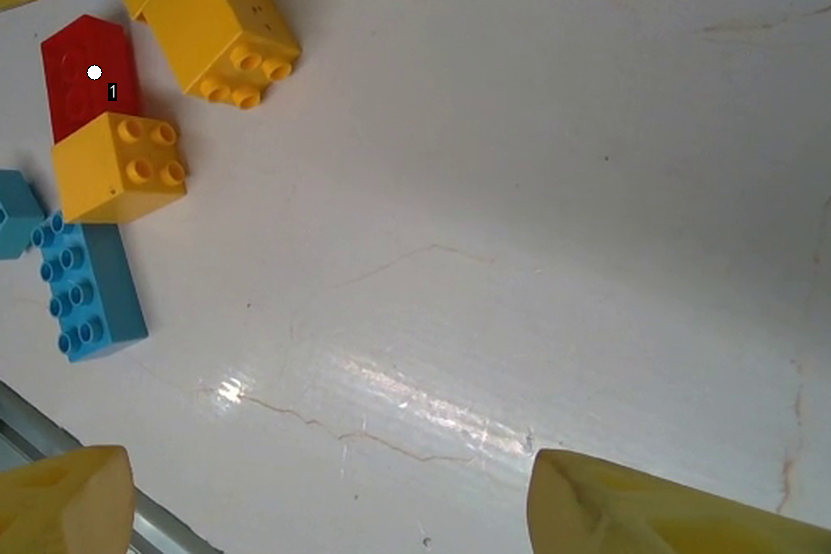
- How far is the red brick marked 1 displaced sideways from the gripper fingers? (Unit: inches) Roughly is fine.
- 4 inches left
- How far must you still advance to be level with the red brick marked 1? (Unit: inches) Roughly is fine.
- about 7 inches
